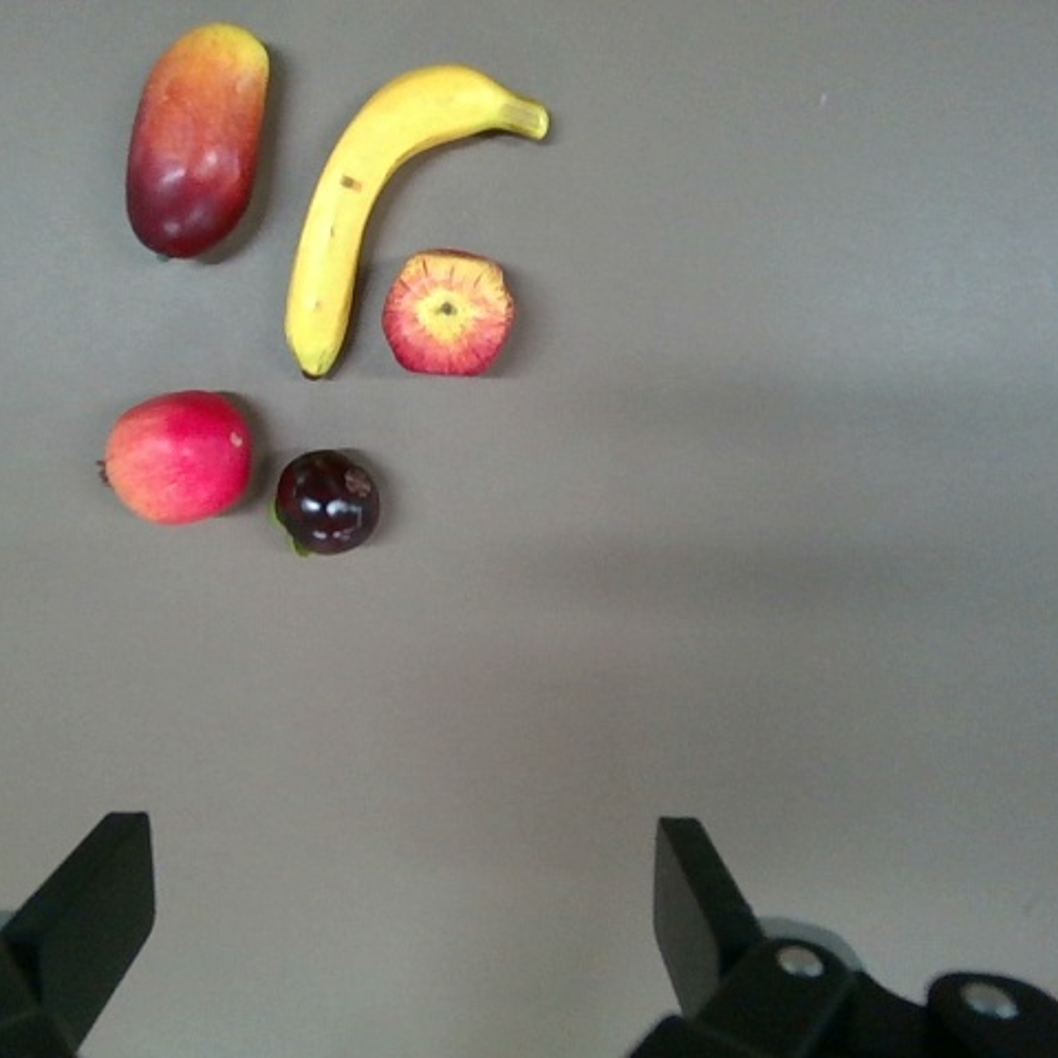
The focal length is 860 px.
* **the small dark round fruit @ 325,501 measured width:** 5.8 cm
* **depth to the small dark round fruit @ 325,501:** 47.6 cm
